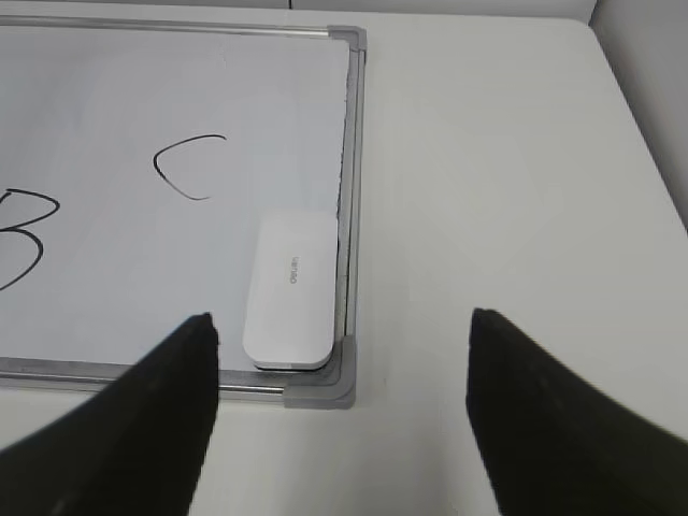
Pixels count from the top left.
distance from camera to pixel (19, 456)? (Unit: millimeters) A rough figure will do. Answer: 67 millimeters
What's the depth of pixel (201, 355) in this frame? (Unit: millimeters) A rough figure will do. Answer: 104 millimeters
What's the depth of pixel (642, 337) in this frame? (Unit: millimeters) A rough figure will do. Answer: 398 millimeters
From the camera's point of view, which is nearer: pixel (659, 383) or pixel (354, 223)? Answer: pixel (659, 383)
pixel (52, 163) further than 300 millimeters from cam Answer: yes
